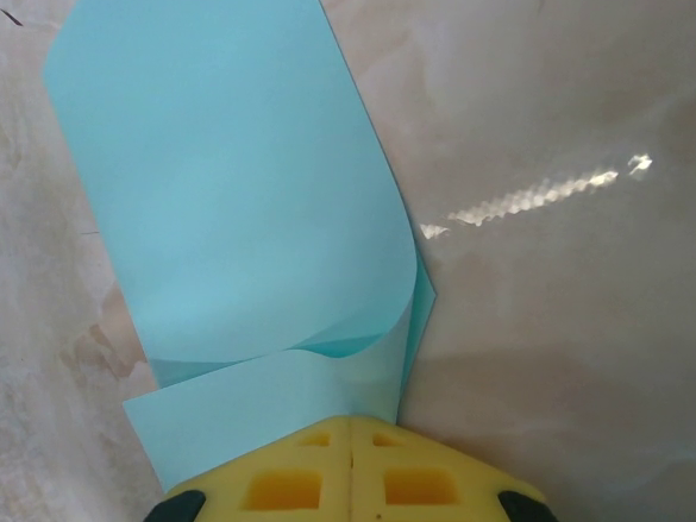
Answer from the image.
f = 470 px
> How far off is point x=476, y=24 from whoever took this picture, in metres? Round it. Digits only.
0.06
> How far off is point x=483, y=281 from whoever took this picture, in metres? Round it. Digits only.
0.07
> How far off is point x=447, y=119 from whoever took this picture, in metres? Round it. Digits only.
0.07
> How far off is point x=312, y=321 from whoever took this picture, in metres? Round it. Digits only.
0.09
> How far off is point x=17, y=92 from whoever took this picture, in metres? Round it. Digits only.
0.15
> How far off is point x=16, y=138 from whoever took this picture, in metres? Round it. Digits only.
0.16
